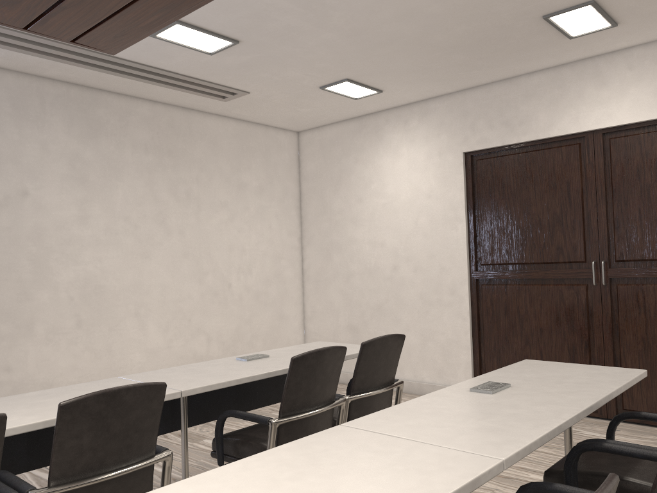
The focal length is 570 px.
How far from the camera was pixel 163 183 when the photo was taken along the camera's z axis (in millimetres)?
5439

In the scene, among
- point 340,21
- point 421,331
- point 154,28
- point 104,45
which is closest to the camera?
point 154,28

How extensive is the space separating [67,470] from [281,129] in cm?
527

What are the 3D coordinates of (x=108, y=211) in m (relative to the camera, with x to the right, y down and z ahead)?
(-1.94, -0.31, 5.02)

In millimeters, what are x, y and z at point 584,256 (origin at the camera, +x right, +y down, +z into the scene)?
(2113, 80, 4690)

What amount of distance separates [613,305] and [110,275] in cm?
423

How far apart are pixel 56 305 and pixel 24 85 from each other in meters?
1.78

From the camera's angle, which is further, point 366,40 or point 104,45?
point 366,40

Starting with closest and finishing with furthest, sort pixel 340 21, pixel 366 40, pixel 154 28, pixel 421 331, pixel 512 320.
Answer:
pixel 154 28
pixel 340 21
pixel 366 40
pixel 512 320
pixel 421 331

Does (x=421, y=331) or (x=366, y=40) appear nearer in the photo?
(x=366, y=40)

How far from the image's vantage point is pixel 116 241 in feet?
16.6

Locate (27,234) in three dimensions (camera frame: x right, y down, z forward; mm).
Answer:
(-2387, -96, 4508)

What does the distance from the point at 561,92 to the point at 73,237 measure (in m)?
4.27

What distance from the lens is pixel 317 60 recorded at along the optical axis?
4485mm

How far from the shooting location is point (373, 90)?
5242 millimetres

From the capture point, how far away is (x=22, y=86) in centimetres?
453

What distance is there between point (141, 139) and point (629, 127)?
418 cm

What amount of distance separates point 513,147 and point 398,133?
125 centimetres

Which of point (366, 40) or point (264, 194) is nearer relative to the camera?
point (366, 40)

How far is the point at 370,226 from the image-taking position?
611 centimetres

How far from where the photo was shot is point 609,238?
457cm

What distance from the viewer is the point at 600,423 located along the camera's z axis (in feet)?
14.7

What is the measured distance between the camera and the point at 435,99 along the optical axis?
18.3ft
